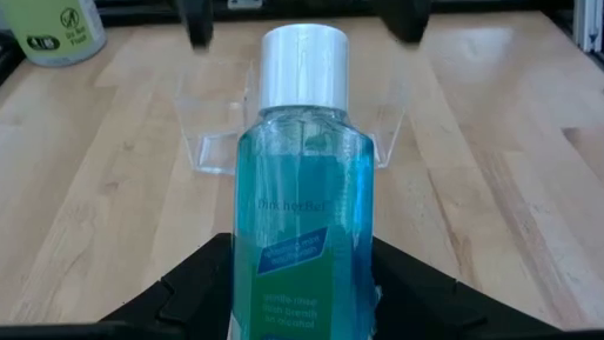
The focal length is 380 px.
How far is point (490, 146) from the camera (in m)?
0.353
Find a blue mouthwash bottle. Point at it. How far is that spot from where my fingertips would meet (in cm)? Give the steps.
Where the fingertips would meet: pixel (294, 247), depth ≈ 11.0 cm
Blue mouthwash bottle: pixel (300, 211), depth ≈ 8.3 cm
Forward = object depth − fingertip depth = 8.3 − 11.0 = -2.7 cm
Right of the fingertips ≈ -0.1 cm
Down from the fingertips ≈ -1.2 cm
Straight-line distance = √(forward² + right² + down²) = √((-2.7)² + (-0.1)² + (-1.2)²) = 3.0 cm
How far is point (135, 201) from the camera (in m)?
0.332
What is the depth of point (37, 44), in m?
0.469
